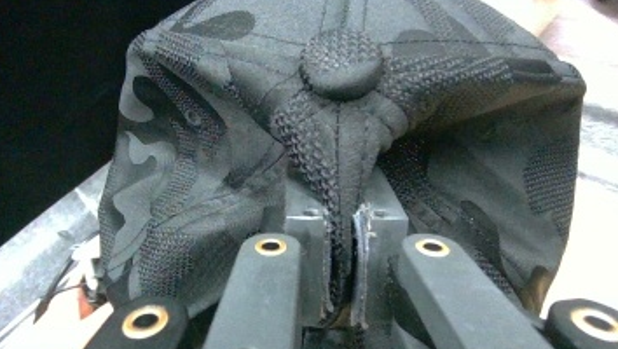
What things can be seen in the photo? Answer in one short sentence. A dark camouflage-patterned cap and grey gripper fingers are in view, with some blurry items in the background.
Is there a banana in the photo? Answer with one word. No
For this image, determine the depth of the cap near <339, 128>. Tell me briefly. The cap near <339, 128> sits about 8.8 cm away.
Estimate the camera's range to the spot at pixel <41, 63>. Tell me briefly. It's about 112.0 cm away.
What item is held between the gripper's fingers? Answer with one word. Cap
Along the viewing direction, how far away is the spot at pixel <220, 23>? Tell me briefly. Looks like 10.6 cm.
